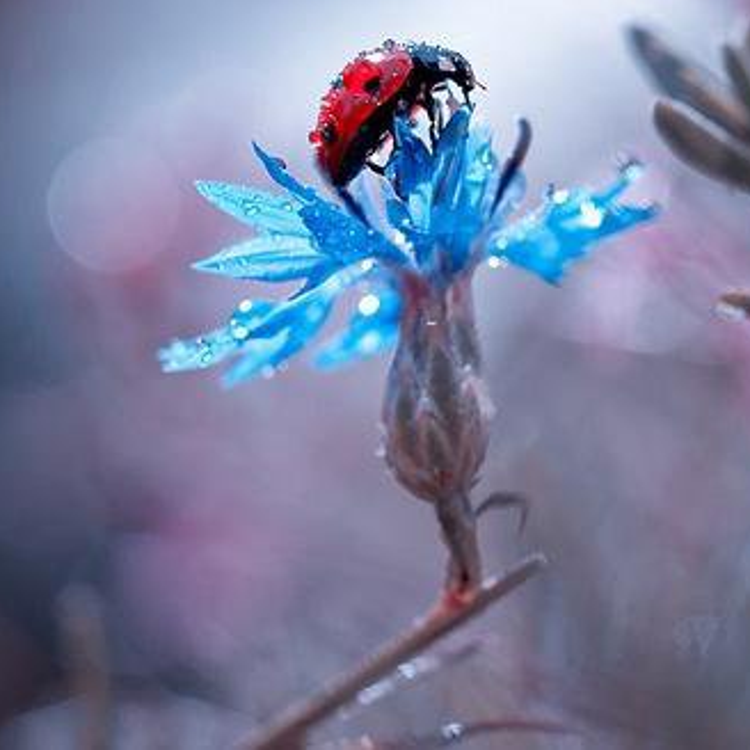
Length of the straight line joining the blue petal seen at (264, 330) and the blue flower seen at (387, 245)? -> 0.007 m
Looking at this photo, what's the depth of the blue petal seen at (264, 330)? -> 0.110 m
